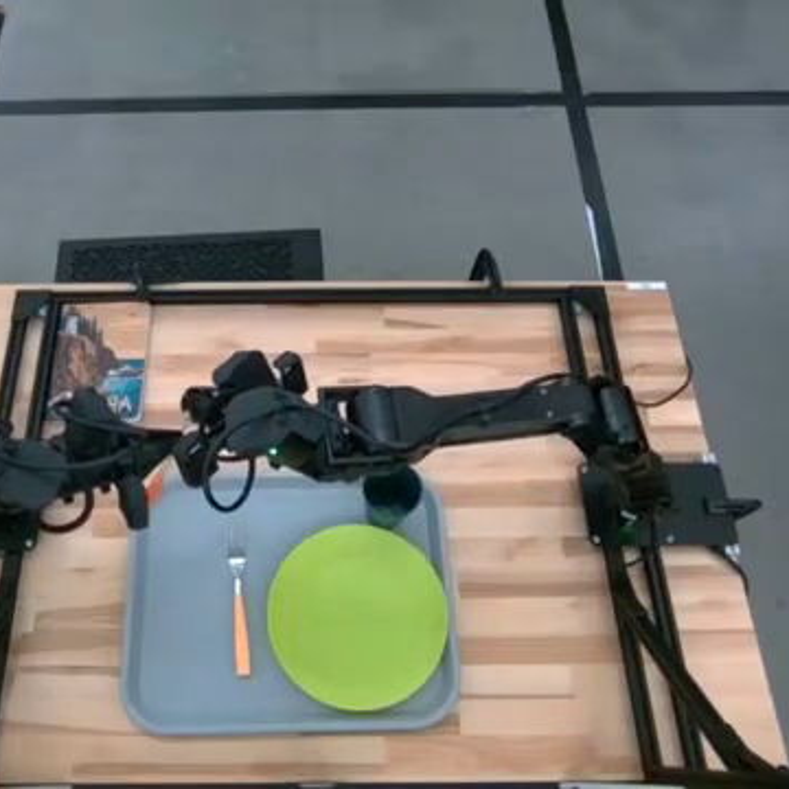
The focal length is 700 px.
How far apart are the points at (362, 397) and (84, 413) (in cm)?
28.4
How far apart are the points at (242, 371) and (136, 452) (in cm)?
16.3
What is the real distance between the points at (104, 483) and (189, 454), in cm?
13.6
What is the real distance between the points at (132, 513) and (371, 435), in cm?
26.2
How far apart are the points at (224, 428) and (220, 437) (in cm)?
1.3
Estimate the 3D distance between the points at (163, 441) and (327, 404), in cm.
23.8
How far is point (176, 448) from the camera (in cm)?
67.7
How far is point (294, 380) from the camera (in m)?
0.768
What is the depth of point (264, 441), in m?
0.592
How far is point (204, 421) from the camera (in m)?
0.726
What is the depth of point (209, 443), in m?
0.694
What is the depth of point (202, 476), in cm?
70.2
